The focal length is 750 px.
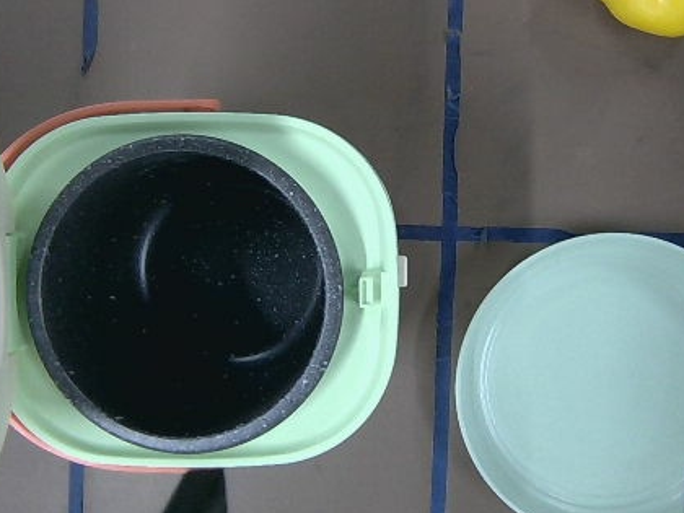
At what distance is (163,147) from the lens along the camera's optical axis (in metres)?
0.332

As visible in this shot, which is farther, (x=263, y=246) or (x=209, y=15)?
(x=209, y=15)

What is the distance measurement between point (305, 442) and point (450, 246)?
20.2cm

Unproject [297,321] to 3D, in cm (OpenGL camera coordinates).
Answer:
(-2.6, -3.8, -44.6)

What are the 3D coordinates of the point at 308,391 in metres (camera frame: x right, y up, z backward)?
(-0.014, -0.056, -0.323)

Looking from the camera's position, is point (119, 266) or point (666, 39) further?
point (666, 39)

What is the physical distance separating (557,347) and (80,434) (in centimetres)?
29.2

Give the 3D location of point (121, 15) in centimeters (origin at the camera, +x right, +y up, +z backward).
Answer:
(-14.7, 16.2, -50.6)

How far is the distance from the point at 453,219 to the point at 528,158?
0.064 metres

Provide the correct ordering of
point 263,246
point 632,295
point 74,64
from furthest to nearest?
1. point 74,64
2. point 632,295
3. point 263,246

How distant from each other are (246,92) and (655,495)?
379 mm

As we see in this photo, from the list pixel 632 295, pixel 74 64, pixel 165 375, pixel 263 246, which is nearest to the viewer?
pixel 165 375

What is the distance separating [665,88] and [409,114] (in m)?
0.169

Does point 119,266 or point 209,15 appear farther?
point 209,15

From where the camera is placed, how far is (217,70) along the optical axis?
19.80 inches

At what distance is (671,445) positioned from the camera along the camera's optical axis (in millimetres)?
489

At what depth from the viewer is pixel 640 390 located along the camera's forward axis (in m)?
0.488

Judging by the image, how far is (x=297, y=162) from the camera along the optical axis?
0.324 meters

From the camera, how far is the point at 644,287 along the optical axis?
477 mm

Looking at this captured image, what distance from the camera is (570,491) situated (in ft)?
1.630

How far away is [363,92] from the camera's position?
49.4 cm

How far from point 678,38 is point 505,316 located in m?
0.215

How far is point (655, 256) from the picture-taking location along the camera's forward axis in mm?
465
